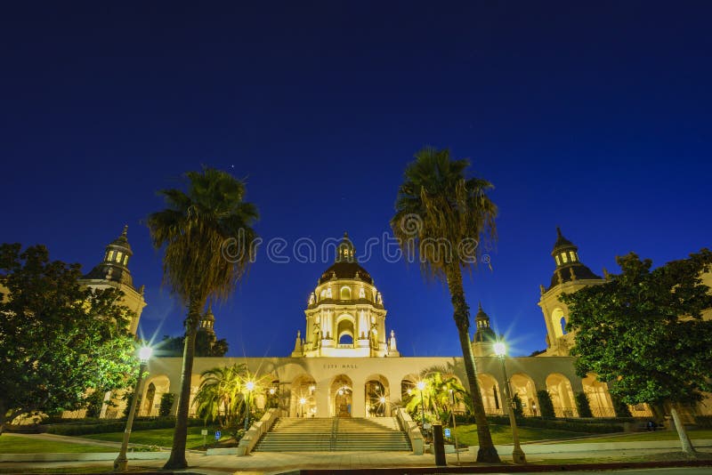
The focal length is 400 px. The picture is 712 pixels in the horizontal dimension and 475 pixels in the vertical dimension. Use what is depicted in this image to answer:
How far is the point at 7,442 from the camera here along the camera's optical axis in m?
23.9

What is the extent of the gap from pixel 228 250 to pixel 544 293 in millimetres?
47867

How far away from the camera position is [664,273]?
18.0 m

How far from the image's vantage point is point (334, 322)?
5747 cm

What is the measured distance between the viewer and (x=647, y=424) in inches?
1132

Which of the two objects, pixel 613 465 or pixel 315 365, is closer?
pixel 613 465

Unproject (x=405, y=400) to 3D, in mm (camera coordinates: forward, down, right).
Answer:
(35250, 14527, 4394)

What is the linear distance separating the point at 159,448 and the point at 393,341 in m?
41.2

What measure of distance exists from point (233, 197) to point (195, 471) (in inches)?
432

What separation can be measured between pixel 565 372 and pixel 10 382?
147 feet

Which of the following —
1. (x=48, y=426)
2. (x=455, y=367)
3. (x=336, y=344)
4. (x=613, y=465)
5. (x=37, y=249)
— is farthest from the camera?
(x=336, y=344)

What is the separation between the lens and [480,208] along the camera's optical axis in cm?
1789

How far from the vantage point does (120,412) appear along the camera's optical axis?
3881cm

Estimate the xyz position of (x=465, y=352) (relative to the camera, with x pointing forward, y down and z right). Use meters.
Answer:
(16.38, 4.76, 4.54)

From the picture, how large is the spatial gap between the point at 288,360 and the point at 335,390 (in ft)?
44.1

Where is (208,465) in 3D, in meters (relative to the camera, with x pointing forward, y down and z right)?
(16.95, 9.77, -6.30)

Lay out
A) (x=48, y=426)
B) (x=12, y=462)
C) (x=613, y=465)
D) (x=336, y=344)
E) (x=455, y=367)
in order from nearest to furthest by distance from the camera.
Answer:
(x=613, y=465), (x=12, y=462), (x=48, y=426), (x=455, y=367), (x=336, y=344)

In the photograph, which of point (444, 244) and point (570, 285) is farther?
point (570, 285)

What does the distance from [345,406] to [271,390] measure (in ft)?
76.4

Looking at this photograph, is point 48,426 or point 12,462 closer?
point 12,462

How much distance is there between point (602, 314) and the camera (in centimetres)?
1900

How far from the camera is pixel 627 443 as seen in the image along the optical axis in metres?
20.7

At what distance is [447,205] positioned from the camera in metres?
17.7
